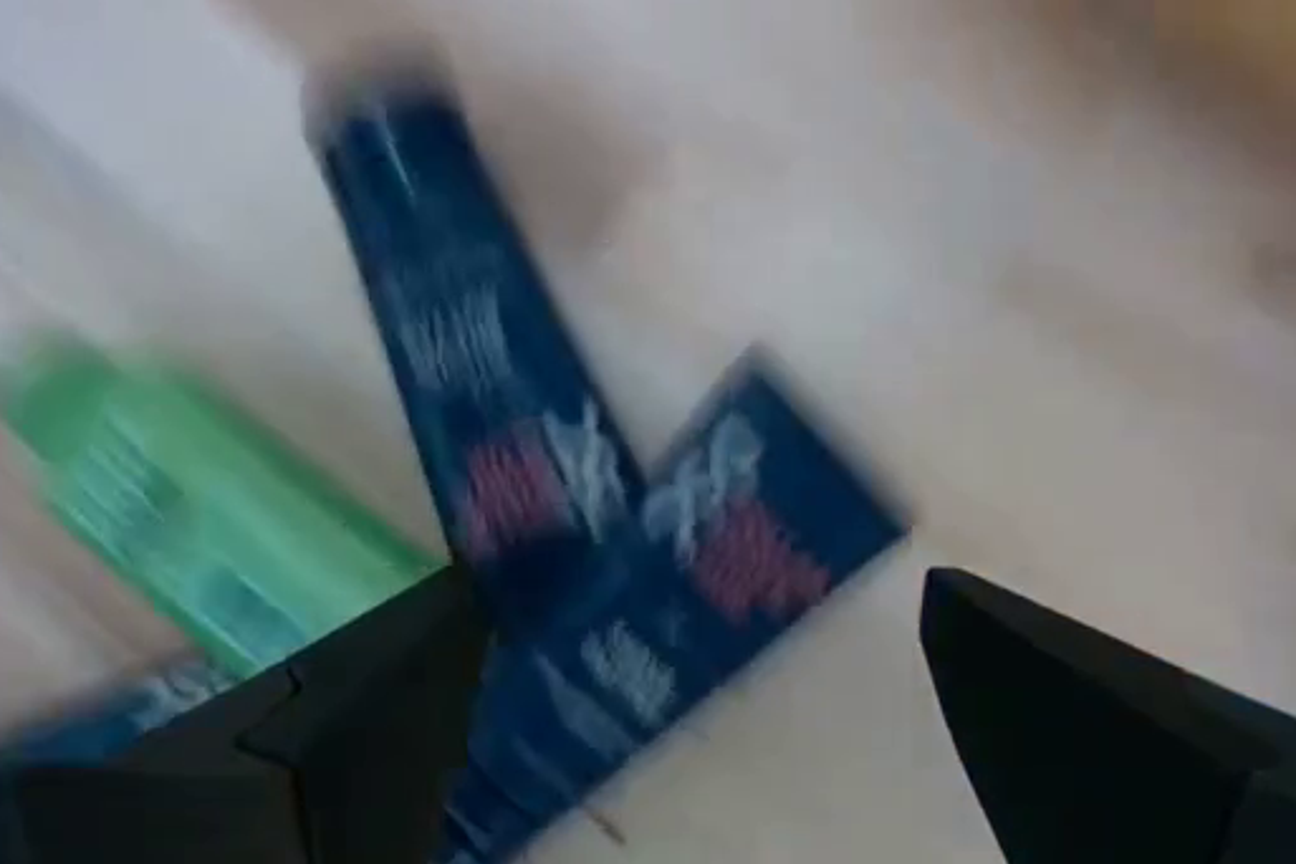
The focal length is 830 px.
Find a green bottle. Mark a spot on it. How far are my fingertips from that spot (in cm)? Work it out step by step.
Where the fingertips would meet: pixel (710, 598), depth ≈ 10.9 cm
Green bottle: pixel (261, 557), depth ≈ 14.4 cm
Forward = object depth − fingertip depth = 14.4 − 10.9 = 3.5 cm
Right of the fingertips ≈ -7.6 cm
Down from the fingertips ≈ -0.1 cm
Straight-line distance = √(forward² + right² + down²) = √(3.5² + (-7.6)² + (-0.1)²) = 8.4 cm
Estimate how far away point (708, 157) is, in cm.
16.0
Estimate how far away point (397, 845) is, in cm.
7.8
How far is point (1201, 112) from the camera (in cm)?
14.8
